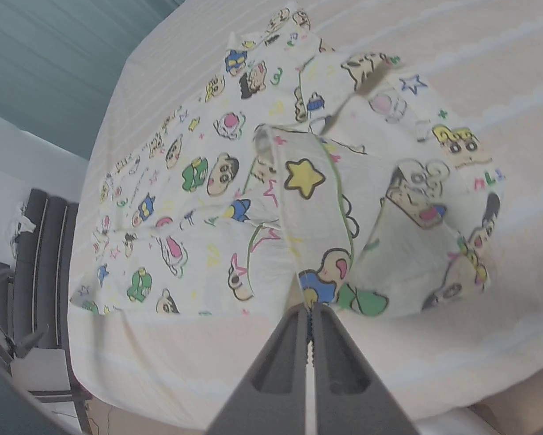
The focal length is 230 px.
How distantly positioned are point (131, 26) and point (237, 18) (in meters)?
1.277

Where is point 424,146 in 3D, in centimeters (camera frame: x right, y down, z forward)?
(11.4, -5.1, 14.2)

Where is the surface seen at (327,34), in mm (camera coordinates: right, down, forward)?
(67, -236, 233)

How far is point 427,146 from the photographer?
0.141 meters

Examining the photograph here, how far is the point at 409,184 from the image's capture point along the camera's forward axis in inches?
5.60

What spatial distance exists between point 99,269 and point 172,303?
20.3cm

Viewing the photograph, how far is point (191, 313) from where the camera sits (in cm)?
22.3

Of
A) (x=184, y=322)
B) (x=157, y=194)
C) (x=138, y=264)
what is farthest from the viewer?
(x=157, y=194)

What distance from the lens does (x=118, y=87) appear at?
0.808 meters

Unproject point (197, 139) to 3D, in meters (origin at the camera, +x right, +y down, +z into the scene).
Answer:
(-0.106, -0.106, 0.304)

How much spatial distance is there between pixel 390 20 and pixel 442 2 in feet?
0.246

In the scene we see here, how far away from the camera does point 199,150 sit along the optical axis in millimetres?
297

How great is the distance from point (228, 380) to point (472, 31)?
1.390 feet

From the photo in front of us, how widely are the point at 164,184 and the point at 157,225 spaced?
0.064m

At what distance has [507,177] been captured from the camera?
109 millimetres

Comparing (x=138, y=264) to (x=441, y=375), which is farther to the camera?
(x=138, y=264)

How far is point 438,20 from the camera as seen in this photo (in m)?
0.152

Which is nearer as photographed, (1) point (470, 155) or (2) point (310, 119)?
(1) point (470, 155)

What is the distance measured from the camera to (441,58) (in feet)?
0.485

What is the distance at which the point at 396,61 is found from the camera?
0.515 ft

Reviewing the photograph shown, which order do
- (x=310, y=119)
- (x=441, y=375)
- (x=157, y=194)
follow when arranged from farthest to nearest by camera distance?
(x=157, y=194) → (x=310, y=119) → (x=441, y=375)

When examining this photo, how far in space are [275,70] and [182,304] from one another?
0.272 meters

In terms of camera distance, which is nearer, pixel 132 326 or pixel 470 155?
pixel 470 155
